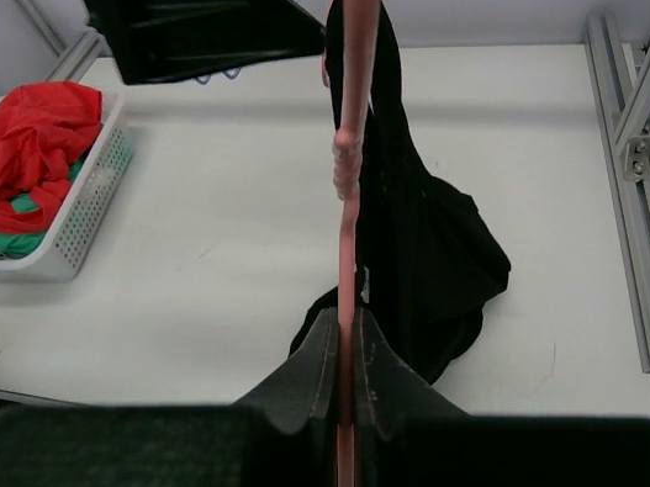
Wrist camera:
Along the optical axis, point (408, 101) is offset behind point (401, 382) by 71.3 cm.
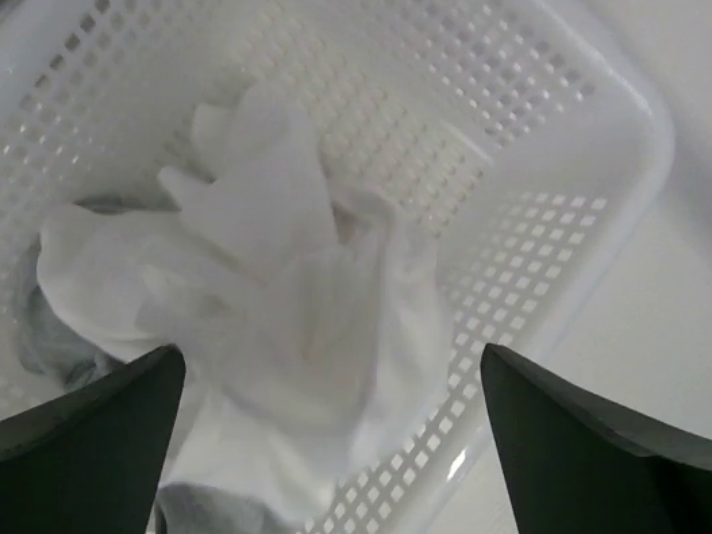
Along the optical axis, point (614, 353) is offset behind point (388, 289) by 13.9 cm.
